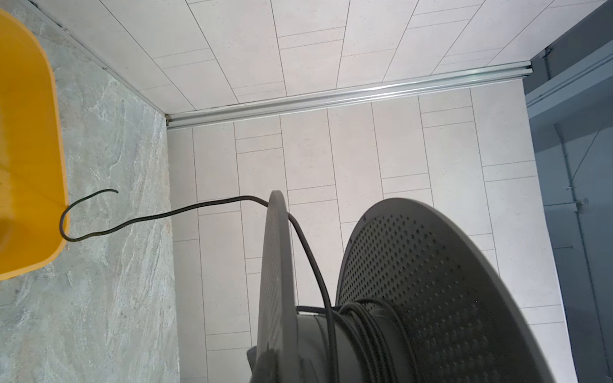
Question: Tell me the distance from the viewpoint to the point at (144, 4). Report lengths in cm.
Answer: 45.5

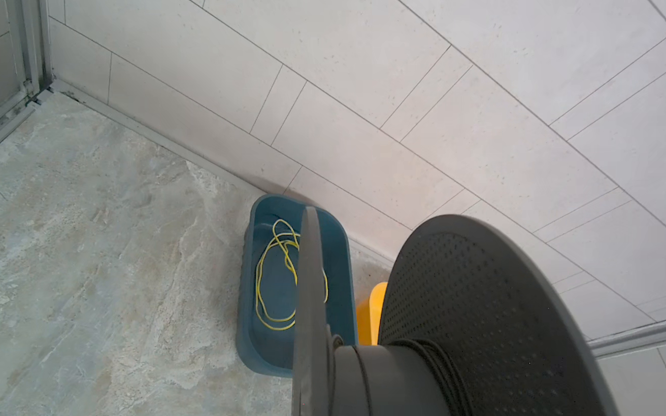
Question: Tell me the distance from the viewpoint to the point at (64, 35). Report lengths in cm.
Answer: 46.2

